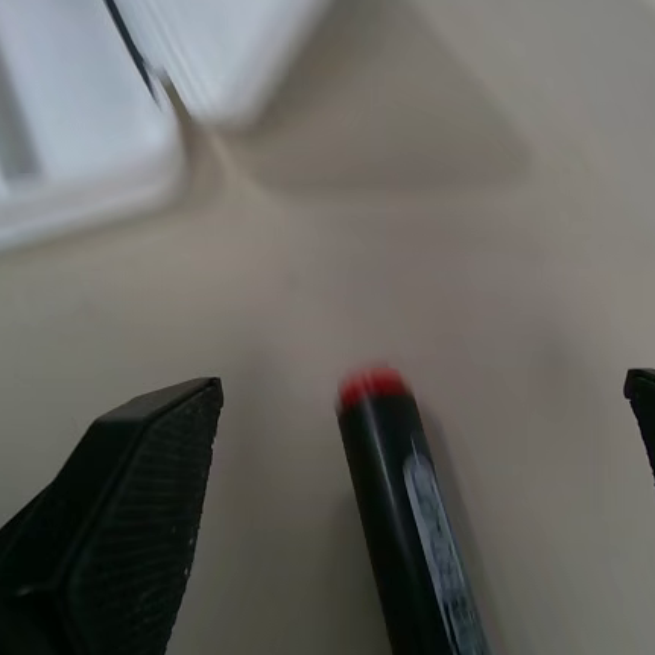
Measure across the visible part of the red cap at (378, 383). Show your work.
Real size ≈ 1.4 cm
Opposite edges: (340, 393), (402, 377)
Apparent size = √((402 - 340)² + (393 - 377)²) = 64 px
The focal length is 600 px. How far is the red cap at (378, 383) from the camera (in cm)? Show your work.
Depth = focal length × real size / apparent size = 600 × 1.4 / 64 = 13.1 cm
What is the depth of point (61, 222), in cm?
15.6
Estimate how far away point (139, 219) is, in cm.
16.6
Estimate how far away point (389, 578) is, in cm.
11.8
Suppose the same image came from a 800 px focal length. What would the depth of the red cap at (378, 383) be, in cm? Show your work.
Depth = focal length × real size / apparent size = 800 × 1.4 / 64 = 17.5 cm
